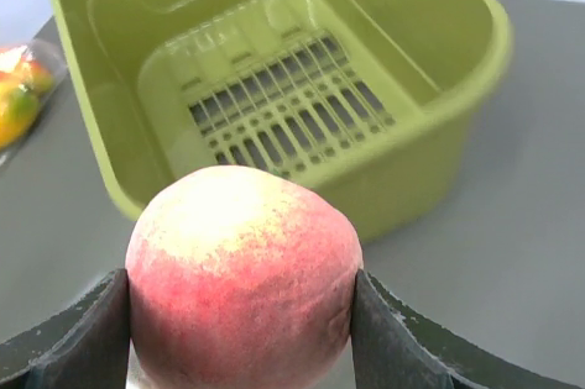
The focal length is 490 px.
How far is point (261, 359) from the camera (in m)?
0.122
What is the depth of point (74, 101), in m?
0.614
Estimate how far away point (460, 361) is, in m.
0.081
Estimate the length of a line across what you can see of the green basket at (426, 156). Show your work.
Physical span ≈ 29.6 cm
Opposite edges: (73, 77), (500, 77)
Apparent span = 500 − 73 = 427 px
